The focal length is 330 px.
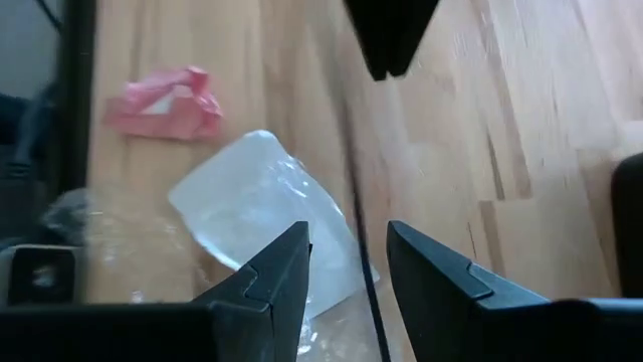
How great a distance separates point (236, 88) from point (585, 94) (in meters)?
0.26

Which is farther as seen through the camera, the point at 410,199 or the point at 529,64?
the point at 529,64

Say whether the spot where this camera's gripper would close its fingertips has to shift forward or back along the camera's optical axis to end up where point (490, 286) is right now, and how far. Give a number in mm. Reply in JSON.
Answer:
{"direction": "back", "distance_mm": 46}

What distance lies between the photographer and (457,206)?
211 mm

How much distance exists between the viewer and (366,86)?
0.715 feet

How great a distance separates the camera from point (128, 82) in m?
0.19

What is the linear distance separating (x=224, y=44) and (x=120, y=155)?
3.62 inches

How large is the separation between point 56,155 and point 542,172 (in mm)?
303

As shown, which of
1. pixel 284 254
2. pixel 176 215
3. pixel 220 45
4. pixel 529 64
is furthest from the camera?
pixel 529 64

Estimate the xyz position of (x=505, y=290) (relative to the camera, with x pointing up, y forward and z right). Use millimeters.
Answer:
(-21, 62, 35)

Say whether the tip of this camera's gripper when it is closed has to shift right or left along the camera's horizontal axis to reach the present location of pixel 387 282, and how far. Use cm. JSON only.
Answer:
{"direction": "right", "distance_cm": 2.8}

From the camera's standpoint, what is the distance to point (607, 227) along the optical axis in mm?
228

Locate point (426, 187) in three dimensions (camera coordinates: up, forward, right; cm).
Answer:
(-0.4, 21.0, 6.7)

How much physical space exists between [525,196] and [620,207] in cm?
7.3

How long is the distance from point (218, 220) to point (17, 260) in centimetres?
8.3

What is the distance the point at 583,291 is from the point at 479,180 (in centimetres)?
10.0

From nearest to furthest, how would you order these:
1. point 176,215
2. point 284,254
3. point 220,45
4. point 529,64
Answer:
point 284,254 < point 176,215 < point 220,45 < point 529,64

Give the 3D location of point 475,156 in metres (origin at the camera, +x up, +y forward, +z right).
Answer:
(0.017, 0.221, 0.105)

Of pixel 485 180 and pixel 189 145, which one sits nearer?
pixel 189 145

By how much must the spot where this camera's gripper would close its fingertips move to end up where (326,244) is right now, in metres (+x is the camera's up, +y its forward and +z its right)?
(-0.018, 0.080, -0.008)

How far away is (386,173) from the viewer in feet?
0.68

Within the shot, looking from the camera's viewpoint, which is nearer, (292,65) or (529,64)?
(292,65)

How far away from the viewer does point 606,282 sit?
0.22 meters

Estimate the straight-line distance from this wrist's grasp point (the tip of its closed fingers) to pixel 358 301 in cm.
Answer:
9.2

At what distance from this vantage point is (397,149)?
212mm

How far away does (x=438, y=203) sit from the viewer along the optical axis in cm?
20.9

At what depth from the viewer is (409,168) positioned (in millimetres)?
210
